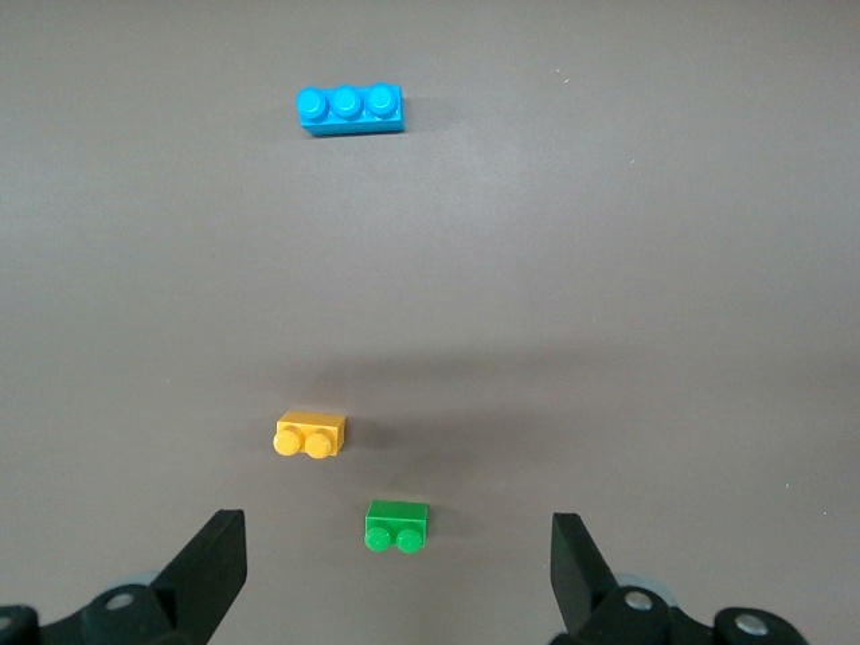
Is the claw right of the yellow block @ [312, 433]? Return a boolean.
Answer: True
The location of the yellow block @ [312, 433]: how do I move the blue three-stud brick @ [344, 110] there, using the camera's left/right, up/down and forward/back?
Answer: Left 4.1 cm, down 29.7 cm, forward 5.6 cm
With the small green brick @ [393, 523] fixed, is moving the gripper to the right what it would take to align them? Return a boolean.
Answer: False
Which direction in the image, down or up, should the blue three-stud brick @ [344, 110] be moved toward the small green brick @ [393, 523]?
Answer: Down
